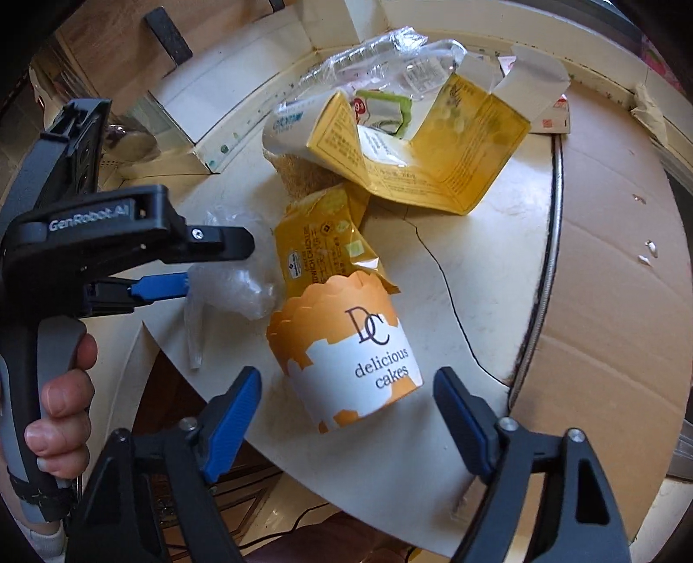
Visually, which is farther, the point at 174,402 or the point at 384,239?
the point at 174,402

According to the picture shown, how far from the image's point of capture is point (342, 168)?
0.109 m

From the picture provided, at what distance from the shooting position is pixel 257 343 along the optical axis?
16.3cm

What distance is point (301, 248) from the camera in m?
0.138

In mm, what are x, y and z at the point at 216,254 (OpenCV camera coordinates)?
(-66, -21, 122)

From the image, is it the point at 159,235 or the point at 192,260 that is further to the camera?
the point at 192,260

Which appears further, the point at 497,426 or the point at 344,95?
the point at 344,95

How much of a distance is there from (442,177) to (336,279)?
116 mm

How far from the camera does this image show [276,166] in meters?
0.200

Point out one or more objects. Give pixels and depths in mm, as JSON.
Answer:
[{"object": "paper cake cup", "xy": [347, 355], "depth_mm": 91}]

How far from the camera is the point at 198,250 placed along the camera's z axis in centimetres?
11.2

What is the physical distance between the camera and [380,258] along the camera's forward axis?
16.0 cm

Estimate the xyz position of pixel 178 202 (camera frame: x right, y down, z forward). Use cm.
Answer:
(-21.5, -12.0, 27.3)

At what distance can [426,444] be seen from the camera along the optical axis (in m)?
0.114

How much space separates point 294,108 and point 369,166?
5.1cm

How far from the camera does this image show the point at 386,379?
0.089m

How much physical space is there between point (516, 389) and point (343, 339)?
0.302 feet

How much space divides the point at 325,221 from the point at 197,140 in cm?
24.6
